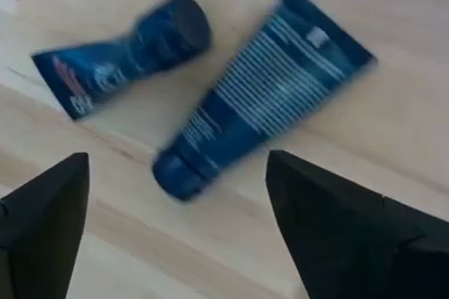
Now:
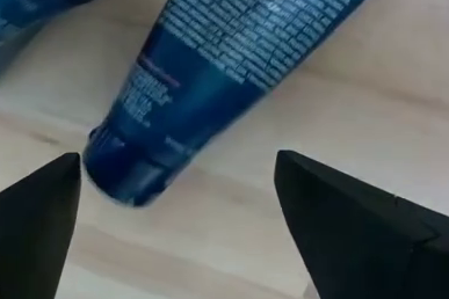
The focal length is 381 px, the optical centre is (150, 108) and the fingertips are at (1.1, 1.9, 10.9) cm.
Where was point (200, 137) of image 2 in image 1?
[227, 160]
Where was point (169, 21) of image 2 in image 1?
[219, 89]
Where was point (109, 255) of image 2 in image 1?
[152, 246]
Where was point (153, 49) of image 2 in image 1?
[207, 104]
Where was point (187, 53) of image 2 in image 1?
[227, 109]
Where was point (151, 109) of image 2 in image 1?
[200, 140]
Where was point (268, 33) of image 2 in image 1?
[277, 103]
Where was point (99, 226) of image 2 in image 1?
[143, 220]
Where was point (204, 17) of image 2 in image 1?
[240, 90]
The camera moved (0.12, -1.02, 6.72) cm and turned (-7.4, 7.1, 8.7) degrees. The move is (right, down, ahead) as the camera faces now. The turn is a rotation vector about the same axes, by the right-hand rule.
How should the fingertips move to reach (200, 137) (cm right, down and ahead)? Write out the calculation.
Same point in image 1: (227, 160)
Lens distortion: small
With the camera's turn undone = (227, 160) rotated by (7.4, -7.1, -8.7) degrees = (182, 102)
Disparity in y = 102 − 137 = -35 px
Pixels from centre = 102 − 108 = -6 px
Depth = (focal length × move down − pixels from centre × move ahead) / disparity = (381 × (-1.02) − (-6) × 6.72) / (-35) = (-388.62 − (-40.32)) / (-35) = -348.3 / (-35) = 10.0 cm
Right of the camera = (x − centre x) × depth / focal length = (200 − 150) × 10.0 / 381 = 1.3 cm
Down from the camera = (y − centre y) × depth / focal length = (137 − 108) × 10.0 / 381 = 0.8 cm
From the fingertips = (right, down, depth) − fingertips = (1.3, 0.8, 10.0) − (1.1, 1.9, 10.9) = (0.2, -1.1, -0.9) cm
Is that point where the fingertips would close? maybe
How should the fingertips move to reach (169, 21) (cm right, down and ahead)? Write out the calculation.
Same point in image 1: (219, 89)
Lens distortion: small
With the camera's turn undone = (219, 89) rotated by (7.4, -7.1, -8.7) degrees = (165, 33)
Disparity in y = 33 − 21 = 12 px
Pixels from centre = 33 − 108 = -75 px
Depth = (focal length × move down − pixels from centre × move ahead) / disparity = (381 × (-1.02) − (-75) × 6.72) / 12 = (-388.62 − (-504)) / 12 = 115.38 / 12 = 9.6 cm
Right of the camera = (x − centre x) × depth / focal length = (169 − 150) × 9.6 / 381 = 0.5 cm
Down from the camera = (y − centre y) × depth / focal length = (21 − 108) × 9.6 / 381 = -2.2 cm
From the fingertips = (right, down, depth) − fingertips = (0.5, -2.2, 9.6) − (1.1, 1.9, 10.9) = (-0.6, -4.1, -1.3) cm
Is that point where the fingertips would close? no
